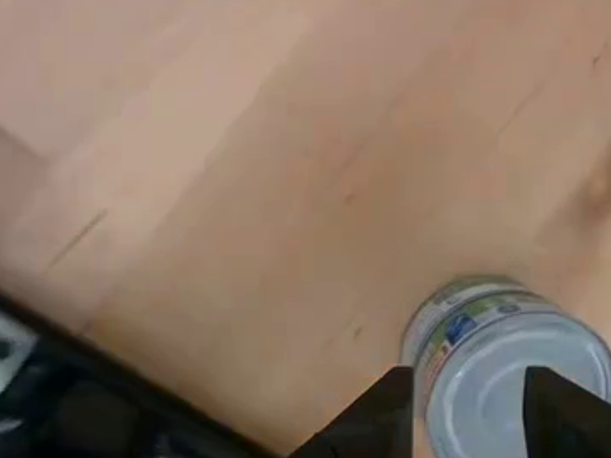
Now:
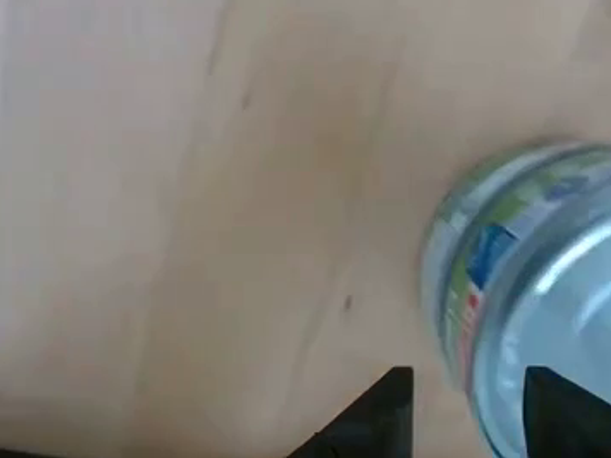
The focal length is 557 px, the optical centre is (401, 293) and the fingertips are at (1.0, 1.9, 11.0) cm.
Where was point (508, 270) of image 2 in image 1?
[467, 341]
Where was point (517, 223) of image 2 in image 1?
[479, 318]
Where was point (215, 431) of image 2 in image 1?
[242, 386]
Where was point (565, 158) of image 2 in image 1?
[511, 293]
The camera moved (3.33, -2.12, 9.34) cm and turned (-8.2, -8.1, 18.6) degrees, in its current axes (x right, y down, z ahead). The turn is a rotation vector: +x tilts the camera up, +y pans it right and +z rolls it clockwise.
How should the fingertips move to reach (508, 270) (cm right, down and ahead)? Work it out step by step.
Same point in image 1: (467, 341)
Lens distortion: small
Corrected for the turn = (467, 341) rotated by (8.2, 8.1, -18.6) degrees = (547, 225)
Disparity in y = 225 − 270 = -45 px
Pixels from centre = 225 − 293 = -68 px
Depth = (focal length × move down − pixels from centre × move ahead) / disparity = (557 × (-2.12) − (-68) × 9.34) / (-45) = (-1180.84 − (-635.12)) / (-45) = -545.72 / (-45) = 12.1 cm
Right of the camera = (x − centre x) × depth / focal length = (508 − 401) × 12.1 / 557 = 2.3 cm
Down from the camera = (y − centre y) × depth / focal length = (270 − 293) × 12.1 / 557 = -0.5 cm
From the fingertips = (right, down, depth) − fingertips = (2.3, -0.5, 12.1) − (1.0, 1.9, 11.0) = (1.3, -2.4, 1.1) cm
Between the fingers? no
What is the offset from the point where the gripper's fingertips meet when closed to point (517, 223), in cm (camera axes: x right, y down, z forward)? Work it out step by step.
Same point in image 1: (479, 318)
Lens distortion: small
Corrected for the turn = (479, 318) rotated by (8.2, 8.1, -18.6) degrees = (552, 199)
Disparity in x = 552 − 517 = 35 px
Pixels from centre = 552 − 401 = 151 px
Depth = (focal length × move right − pixels from centre × move ahead) / disparity = (557 × 3.33 − 151 × 9.34) / 35 = (1854.81 − 1410.34) / 35 = 444.47 / 35 = 12.7 cm
Right of the camera = (x − centre x) × depth / focal length = (517 − 401) × 12.7 / 557 = 2.6 cm
Down from the camera = (y − centre y) × depth / focal length = (223 − 293) × 12.7 / 557 = -1.6 cm
From the fingertips = (right, down, depth) − fingertips = (2.6, -1.6, 12.7) − (1.0, 1.9, 11.0) = (1.6, -3.5, 1.7) cm
Between the fingers? no
